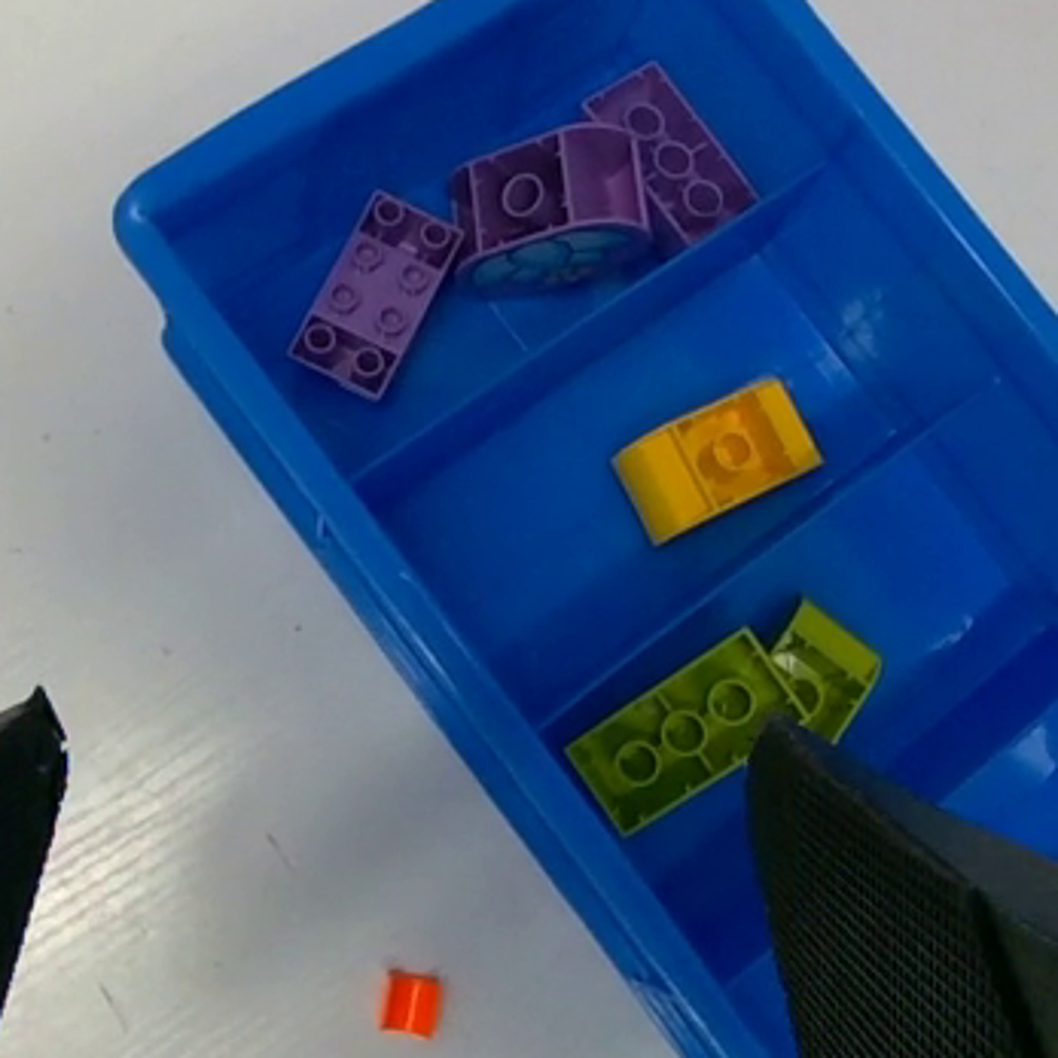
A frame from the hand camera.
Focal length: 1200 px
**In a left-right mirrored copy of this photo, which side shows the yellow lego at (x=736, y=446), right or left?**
left

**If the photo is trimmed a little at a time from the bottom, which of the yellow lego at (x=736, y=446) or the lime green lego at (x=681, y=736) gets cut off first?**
the lime green lego

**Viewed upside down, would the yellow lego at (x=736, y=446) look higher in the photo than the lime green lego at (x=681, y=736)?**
no

